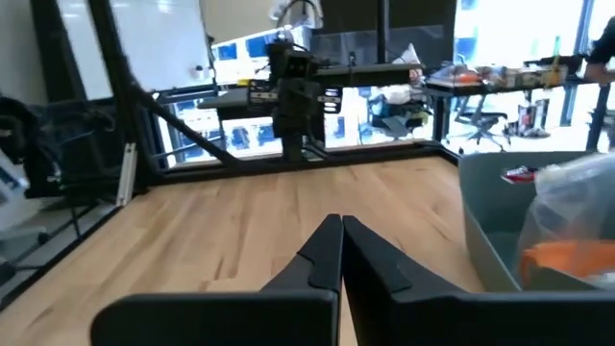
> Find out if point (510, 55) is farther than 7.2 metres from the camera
Nope.
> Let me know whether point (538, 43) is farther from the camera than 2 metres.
Yep.
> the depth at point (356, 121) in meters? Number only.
3.34
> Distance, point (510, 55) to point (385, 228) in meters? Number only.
3.94
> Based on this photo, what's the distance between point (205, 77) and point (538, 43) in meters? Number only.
3.65
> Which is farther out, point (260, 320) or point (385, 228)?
point (385, 228)
